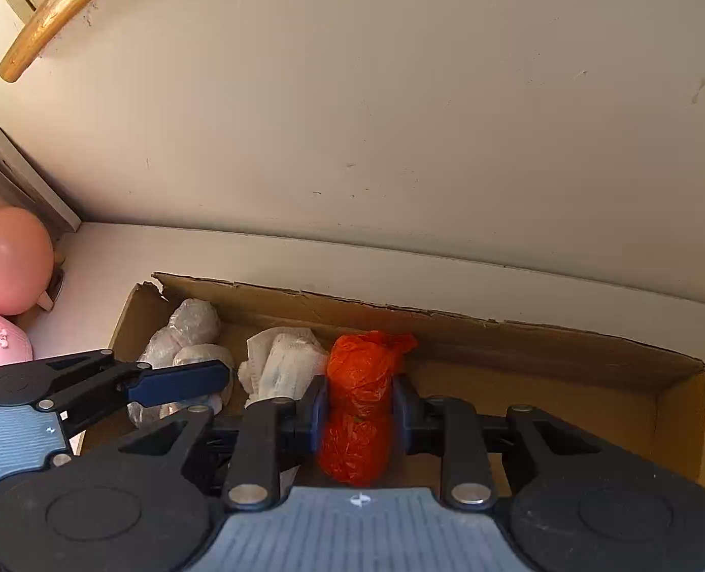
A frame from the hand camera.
distance camera the shallow cardboard box seen at 677,398
Report lengths in centimetres. A rough figure will do. Digits only.
12
the camera and the spot at pixel 226,159 less than 9.1 cm apart?
Nope.
Guess how far the box floor seen at 565,398 is from the lens. Report lengths in centimetres. A rough figure will do. Digits only.
15
How far is it from the shallow cardboard box seen at 677,398 over to the spot at pixel 352,173 in centimetres? A rough figure will do. Digits only.
19
From where this photo was taken, how far away is the spot at pixel 633,329 in centimetres? A rough figure will do. Digits only.
16
distance camera the spot at pixel 352,173
Report lengths in centimetres. A rough figure will do. Digits only.
18
distance from the spot at pixel 226,159 to the spot at pixel 351,180 in centimetres? A rough figure will do. Digits only.
8
